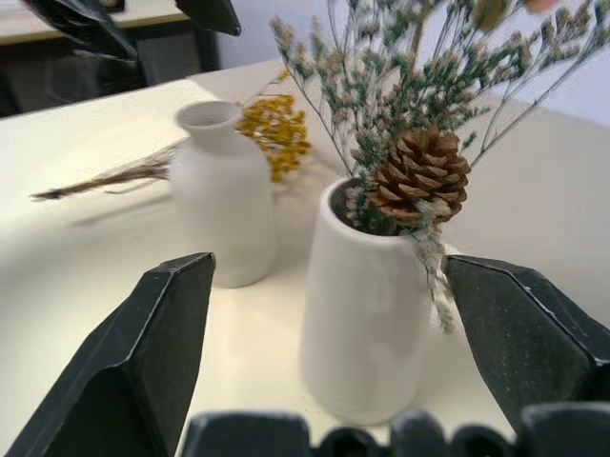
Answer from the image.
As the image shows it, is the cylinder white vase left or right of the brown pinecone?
left
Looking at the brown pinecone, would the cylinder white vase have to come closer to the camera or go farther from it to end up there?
closer
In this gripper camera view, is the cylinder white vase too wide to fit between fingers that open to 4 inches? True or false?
false
